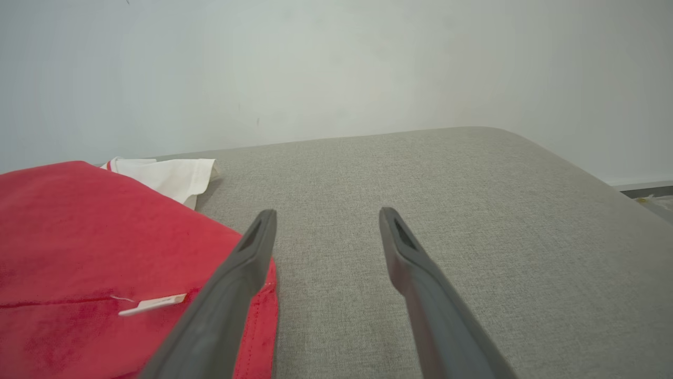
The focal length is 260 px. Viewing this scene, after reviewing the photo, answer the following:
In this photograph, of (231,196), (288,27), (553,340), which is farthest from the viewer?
(288,27)

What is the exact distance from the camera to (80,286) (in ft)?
0.49

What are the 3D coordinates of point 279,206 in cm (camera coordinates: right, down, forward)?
(-6.0, -0.4, 26.6)

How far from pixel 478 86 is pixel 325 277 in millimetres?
583

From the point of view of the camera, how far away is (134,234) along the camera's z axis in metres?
0.18

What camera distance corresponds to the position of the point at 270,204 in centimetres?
26.9

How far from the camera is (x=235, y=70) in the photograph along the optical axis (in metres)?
0.52

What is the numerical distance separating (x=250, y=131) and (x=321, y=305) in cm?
51.9

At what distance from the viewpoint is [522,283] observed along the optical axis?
7.20 inches

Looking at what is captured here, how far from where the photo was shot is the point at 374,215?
248mm

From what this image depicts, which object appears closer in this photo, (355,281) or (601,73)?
(355,281)

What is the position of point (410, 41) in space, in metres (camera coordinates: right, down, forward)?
(0.145, -0.341, 0.511)

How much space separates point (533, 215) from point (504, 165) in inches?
4.16

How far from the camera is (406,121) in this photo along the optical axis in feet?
1.96

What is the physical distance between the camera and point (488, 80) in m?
0.55

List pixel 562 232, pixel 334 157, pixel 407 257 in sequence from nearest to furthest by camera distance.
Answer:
pixel 407 257 → pixel 562 232 → pixel 334 157

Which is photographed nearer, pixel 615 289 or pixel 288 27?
pixel 615 289

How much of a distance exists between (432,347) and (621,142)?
3.101 ft

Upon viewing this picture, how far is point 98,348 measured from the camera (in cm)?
13.8

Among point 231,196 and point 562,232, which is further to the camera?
point 231,196

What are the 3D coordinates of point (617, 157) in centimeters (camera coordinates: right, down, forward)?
(75.8, -14.3, 66.0)

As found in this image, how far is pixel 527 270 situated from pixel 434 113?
48.6 cm

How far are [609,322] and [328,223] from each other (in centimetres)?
21.1
